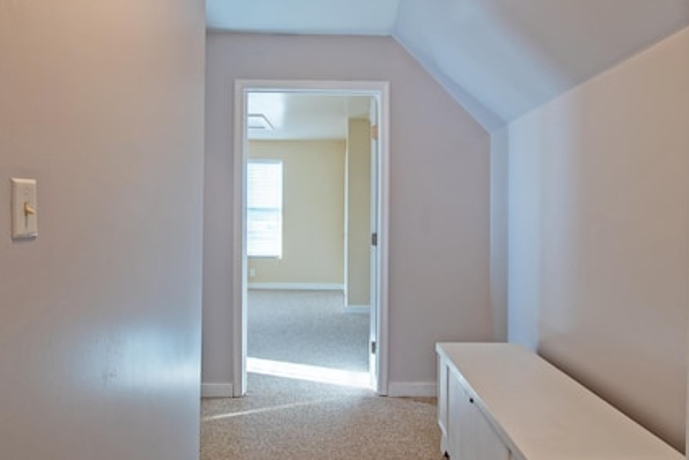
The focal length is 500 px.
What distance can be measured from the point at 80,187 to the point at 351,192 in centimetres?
484

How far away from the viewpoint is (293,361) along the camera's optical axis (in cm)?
394

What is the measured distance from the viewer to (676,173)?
4.47 feet

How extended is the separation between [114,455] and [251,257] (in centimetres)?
637

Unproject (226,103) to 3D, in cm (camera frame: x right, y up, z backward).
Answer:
(-71, 77, -304)

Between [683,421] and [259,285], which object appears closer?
[683,421]

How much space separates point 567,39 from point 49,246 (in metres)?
1.70

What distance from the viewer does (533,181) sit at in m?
2.43

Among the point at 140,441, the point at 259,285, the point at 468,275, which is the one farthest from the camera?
the point at 259,285

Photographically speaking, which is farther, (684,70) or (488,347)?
(488,347)

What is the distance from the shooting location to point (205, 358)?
3.12 metres

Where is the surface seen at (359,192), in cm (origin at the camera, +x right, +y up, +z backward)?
(20, 45, -596)

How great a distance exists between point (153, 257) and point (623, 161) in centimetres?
158

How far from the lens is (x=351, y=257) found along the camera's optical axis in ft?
19.8

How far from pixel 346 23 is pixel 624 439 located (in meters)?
2.46

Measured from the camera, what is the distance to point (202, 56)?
2093 millimetres

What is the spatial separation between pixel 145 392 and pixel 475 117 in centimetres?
235

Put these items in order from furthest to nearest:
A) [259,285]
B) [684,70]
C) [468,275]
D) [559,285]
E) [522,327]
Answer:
[259,285] → [468,275] → [522,327] → [559,285] → [684,70]

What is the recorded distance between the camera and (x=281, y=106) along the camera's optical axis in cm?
497

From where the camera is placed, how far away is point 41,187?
103cm

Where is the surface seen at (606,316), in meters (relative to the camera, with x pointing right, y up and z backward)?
(0.94, -0.31, -1.75)

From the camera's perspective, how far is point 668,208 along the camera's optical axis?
1411 mm

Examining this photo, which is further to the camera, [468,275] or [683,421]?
[468,275]
